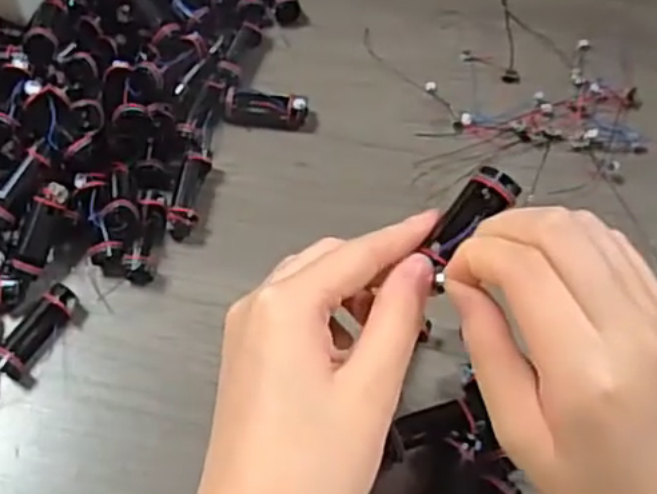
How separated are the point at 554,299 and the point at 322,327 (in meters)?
0.07

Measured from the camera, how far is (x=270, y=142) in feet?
1.50

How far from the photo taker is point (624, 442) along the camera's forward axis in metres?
0.26

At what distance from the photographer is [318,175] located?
44.7 centimetres

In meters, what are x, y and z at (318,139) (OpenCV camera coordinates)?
(-0.007, -0.061, 0.460)

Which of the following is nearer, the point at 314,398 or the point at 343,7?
the point at 314,398

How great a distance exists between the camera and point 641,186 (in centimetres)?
46.1

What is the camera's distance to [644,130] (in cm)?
47.7

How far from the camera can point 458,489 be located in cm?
36.6

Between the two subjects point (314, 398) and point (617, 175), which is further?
point (617, 175)

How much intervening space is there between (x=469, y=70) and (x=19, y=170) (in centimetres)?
26.6

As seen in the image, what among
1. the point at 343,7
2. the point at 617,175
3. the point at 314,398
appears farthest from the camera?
the point at 343,7

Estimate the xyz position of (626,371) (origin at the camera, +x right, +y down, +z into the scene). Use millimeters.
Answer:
(88, 36, 258)

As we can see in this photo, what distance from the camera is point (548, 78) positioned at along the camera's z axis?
48.9 cm

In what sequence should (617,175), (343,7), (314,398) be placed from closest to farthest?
(314,398) < (617,175) < (343,7)

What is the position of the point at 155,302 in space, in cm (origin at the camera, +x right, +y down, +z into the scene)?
(-8.8, 2.8, 40.5)

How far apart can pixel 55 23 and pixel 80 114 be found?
0.254 feet

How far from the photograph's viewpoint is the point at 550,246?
269mm

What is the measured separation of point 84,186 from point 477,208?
0.21 metres

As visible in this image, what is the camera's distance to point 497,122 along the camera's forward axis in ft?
1.54

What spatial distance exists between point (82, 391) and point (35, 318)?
4.2 centimetres

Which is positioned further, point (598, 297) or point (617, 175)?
point (617, 175)

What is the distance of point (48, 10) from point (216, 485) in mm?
308
